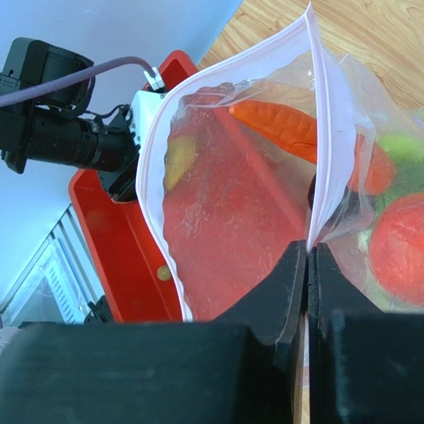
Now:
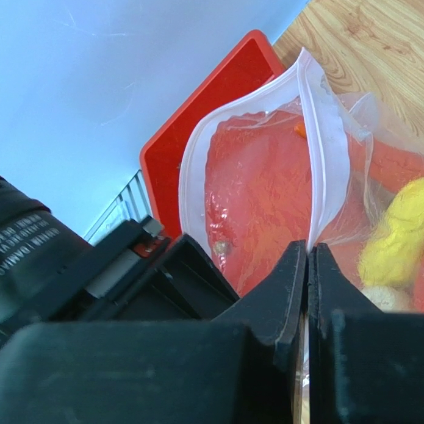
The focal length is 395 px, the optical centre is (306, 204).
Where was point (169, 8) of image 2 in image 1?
[84, 34]
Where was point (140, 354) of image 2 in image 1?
on the gripper
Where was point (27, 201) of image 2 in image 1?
moved
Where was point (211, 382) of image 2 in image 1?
on the gripper
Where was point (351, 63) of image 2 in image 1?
hidden
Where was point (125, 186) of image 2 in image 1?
[57, 222]
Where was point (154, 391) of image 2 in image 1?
on the gripper
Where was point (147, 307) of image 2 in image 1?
hidden
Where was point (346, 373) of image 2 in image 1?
on the gripper
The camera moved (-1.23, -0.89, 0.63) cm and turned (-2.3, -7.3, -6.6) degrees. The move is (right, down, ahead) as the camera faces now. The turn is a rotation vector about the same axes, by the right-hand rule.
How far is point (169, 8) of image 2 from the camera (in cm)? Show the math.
In image 1: (84, 34)
Lens distortion: small
With the camera's turn undone = (84, 34) rotated by (2.3, 7.3, 6.6) degrees = (163, 4)
Parallax in x = 163 - 169 = -6 px, too small to triangulate
Depth ≈ 58.0 cm
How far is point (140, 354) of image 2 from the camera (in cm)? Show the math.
In image 1: it moves with the camera, so can't triangulate
Depth ≈ 3.3 cm
